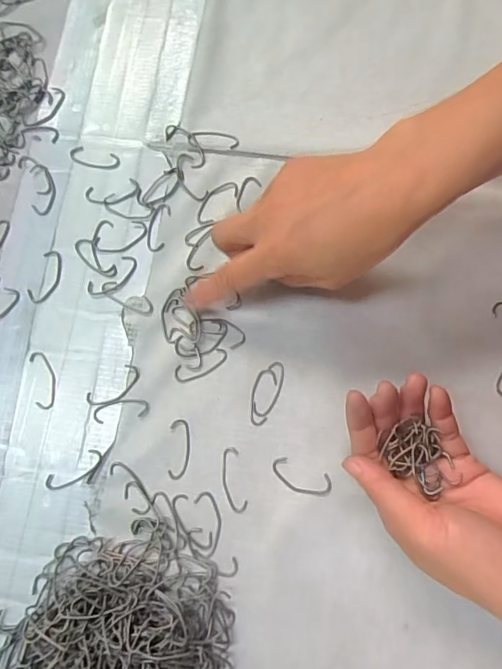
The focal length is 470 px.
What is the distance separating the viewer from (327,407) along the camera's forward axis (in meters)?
0.30

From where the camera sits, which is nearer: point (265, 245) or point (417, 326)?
point (265, 245)

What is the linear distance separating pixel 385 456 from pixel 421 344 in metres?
0.08

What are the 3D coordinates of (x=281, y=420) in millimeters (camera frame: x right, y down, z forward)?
(20, 56, 305)

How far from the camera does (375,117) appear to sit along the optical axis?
0.34 meters

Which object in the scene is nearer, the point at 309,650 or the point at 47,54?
the point at 309,650

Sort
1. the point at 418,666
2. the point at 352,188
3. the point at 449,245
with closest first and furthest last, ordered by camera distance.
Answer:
the point at 352,188, the point at 418,666, the point at 449,245

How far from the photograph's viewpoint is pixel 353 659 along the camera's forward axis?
0.908 feet

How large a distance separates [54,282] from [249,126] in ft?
0.59

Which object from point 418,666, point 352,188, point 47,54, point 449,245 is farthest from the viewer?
point 47,54

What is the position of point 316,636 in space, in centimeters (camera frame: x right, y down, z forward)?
(3.9, 17.9, 27.9)

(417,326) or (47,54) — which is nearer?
(417,326)

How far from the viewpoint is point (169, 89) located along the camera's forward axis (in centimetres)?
35.3

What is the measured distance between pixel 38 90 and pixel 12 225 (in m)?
0.11

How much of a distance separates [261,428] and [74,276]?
0.17 metres

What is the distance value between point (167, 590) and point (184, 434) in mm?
92

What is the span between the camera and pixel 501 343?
12.20 inches

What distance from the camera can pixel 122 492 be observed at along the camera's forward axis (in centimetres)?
29.9

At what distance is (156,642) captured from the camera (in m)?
0.27

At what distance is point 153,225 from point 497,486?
272 millimetres

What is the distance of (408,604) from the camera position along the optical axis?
28.1cm

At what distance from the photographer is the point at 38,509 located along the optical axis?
29.9 cm

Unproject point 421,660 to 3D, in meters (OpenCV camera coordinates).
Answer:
(0.099, 0.190, 0.274)
